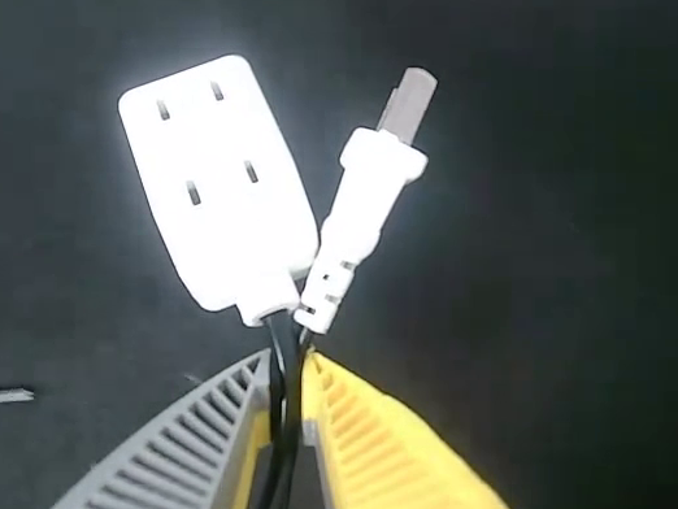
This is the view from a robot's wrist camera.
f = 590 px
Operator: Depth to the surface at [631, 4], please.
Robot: About 21.6 cm from the camera.
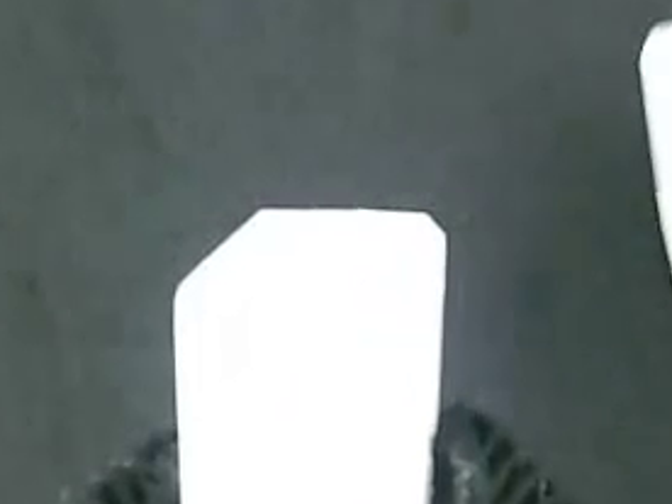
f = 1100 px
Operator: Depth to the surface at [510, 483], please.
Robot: About 11.5 cm from the camera.
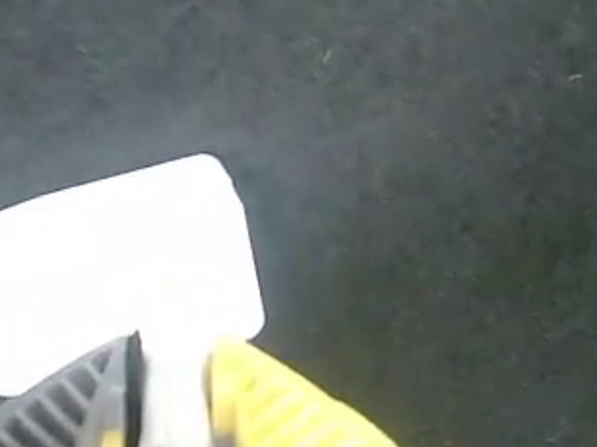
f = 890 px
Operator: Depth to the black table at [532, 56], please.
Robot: About 17.3 cm from the camera.
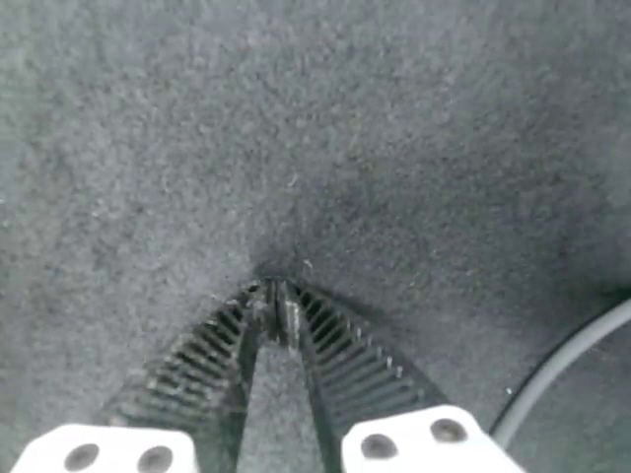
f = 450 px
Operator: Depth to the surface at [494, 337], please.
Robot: About 13.4 cm from the camera.
